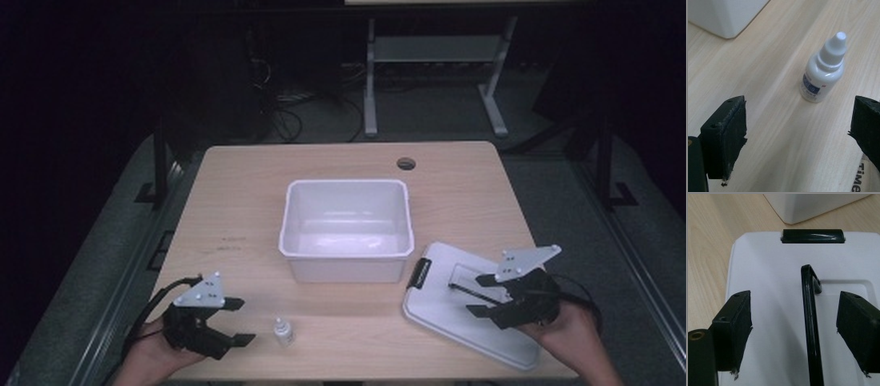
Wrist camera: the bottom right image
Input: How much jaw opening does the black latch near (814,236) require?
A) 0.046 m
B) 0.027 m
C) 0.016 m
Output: C
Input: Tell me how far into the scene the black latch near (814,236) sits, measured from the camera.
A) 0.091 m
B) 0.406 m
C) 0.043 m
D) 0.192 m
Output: D
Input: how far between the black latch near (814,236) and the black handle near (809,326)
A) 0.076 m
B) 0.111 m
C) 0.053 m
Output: B
